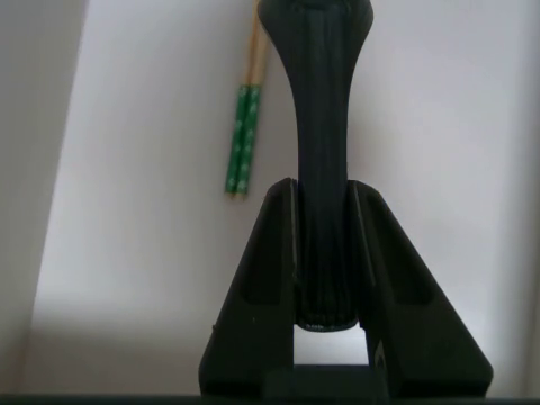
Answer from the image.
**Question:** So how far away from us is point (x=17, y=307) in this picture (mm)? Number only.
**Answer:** 240

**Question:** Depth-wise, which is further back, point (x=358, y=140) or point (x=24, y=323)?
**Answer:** point (x=24, y=323)

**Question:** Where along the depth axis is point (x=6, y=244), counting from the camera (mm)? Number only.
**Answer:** 223

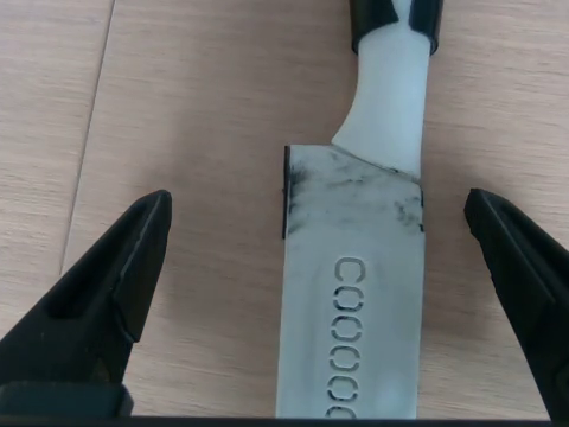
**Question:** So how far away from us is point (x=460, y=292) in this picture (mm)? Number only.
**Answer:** 127

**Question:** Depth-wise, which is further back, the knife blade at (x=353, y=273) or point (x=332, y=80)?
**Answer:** point (x=332, y=80)

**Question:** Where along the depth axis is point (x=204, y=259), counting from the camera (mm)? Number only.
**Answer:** 134

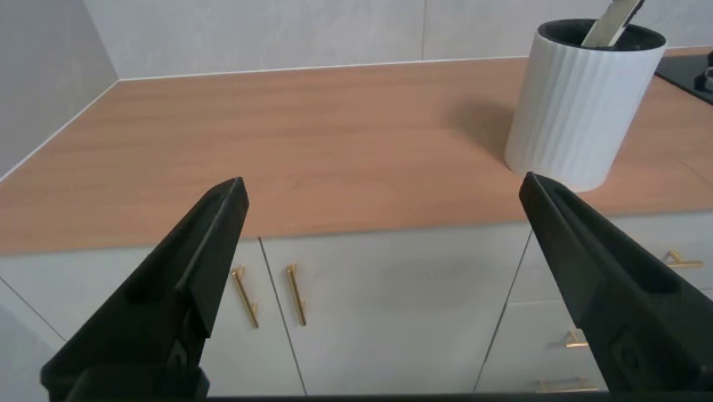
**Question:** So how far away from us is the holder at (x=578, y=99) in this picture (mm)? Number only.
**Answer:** 451

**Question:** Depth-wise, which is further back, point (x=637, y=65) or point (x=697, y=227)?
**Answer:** point (x=697, y=227)

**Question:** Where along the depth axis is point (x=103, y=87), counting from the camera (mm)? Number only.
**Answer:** 868

